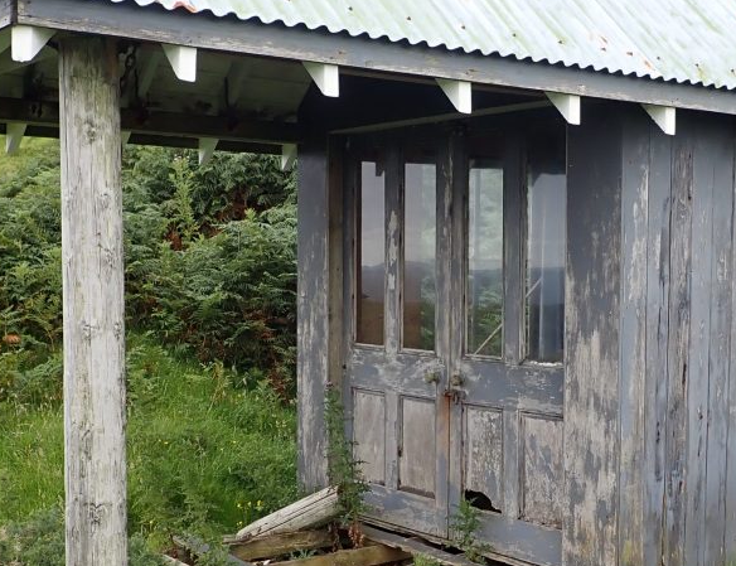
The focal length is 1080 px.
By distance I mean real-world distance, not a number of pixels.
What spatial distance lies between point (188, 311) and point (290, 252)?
127 cm

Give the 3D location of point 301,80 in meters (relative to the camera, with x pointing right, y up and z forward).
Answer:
(-0.45, 1.38, 7.51)

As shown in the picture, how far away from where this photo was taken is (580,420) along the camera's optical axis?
20.1 ft

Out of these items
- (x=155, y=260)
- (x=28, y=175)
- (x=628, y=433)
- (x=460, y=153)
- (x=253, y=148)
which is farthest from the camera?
(x=28, y=175)

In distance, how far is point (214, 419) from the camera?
9.91 meters

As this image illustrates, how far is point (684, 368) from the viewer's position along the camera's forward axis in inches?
242

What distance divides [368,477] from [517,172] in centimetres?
250

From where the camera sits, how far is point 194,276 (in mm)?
11726

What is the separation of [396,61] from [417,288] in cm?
269

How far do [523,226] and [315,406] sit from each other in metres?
2.33

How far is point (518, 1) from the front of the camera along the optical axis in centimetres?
572

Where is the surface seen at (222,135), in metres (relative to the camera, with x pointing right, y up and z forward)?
(-1.03, 1.05, 7.86)

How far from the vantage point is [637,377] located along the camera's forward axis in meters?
5.94

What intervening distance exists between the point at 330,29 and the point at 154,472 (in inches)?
172

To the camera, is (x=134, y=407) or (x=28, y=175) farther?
(x=28, y=175)

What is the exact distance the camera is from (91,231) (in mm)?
4477

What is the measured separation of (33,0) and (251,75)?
3.31m

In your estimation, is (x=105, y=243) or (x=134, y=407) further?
(x=134, y=407)

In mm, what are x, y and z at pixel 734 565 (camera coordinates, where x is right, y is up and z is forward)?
(2243, -1729, 6412)

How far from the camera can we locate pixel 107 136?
4.56 metres

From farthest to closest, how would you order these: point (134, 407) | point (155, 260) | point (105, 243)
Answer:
point (155, 260)
point (134, 407)
point (105, 243)

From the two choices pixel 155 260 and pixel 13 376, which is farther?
pixel 155 260

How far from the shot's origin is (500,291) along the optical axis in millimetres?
6751
